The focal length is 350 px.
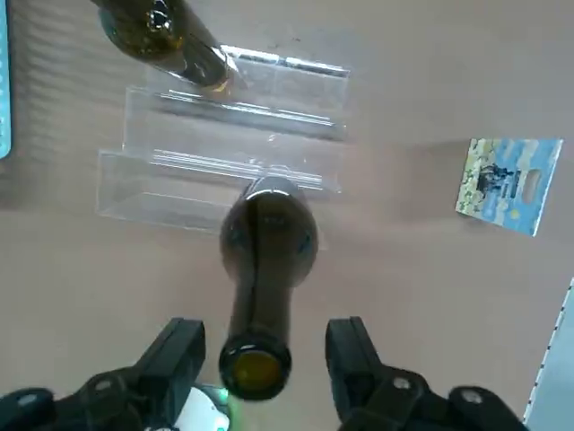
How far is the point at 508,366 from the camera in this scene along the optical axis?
2.122ft

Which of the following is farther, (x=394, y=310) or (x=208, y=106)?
(x=394, y=310)

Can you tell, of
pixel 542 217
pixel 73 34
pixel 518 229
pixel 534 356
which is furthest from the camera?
pixel 534 356

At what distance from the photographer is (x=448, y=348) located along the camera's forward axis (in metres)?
0.635

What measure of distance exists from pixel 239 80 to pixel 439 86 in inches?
12.01

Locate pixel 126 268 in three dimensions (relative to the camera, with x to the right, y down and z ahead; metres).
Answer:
(-0.274, 0.084, 0.581)

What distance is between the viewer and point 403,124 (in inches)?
21.33

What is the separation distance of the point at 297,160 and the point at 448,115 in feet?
0.812

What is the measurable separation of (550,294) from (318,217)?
17.39 inches

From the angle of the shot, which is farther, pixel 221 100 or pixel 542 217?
pixel 542 217

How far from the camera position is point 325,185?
0.559 metres

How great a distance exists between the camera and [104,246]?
572 millimetres

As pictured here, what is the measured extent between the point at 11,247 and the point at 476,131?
0.779 metres

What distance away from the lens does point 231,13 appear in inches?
19.71

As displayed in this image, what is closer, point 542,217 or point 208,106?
point 208,106

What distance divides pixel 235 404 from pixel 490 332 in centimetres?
49.0

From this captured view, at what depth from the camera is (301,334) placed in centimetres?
61.9

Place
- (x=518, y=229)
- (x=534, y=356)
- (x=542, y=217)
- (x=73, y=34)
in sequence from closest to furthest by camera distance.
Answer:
(x=518, y=229), (x=73, y=34), (x=542, y=217), (x=534, y=356)

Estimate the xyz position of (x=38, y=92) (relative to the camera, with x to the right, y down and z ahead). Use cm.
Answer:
(-37.8, -19.0, 51.6)

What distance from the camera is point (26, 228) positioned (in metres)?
0.561

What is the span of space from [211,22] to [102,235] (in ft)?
1.226

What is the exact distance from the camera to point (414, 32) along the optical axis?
51.3 centimetres

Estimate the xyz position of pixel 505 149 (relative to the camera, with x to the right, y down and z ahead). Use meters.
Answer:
(0.300, -0.097, 0.479)
